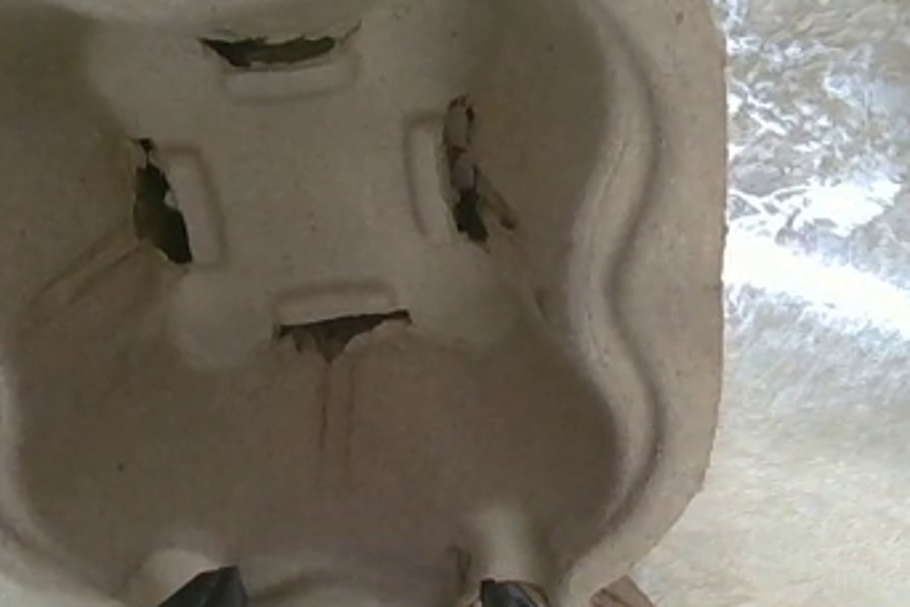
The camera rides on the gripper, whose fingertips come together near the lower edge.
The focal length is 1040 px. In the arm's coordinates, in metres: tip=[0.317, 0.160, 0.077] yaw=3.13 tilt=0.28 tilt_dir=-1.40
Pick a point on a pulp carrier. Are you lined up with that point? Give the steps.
Pulp carrier: at (240, 227)
Spot straight below the gripper: (359, 592)
Offset right in the picture ≈ -0.020 m
Offset up in the picture ≈ 0.040 m
Picture right, in the arm's axes = (cos(yaw), sin(yaw)) = (cos(3.13), sin(3.13)) = (-1.000, 0.012)
Picture up, in the arm's axes = (-sin(yaw), cos(yaw)) = (-0.012, -1.000)
Move = offset right × picture right + offset up × picture up = -0.020 × (-1.000, 0.012) + 0.040 × (-0.012, -1.000) = (0.020, -0.040) m
New position = tip + move = (0.317, 0.160) + (0.020, -0.040) = (0.337, 0.120) m
Length of the move = √(0.020² + (-0.040)²) = 0.045 m
Lined up (within 0.02 m)? 0.045 ≥ 0.02, so no
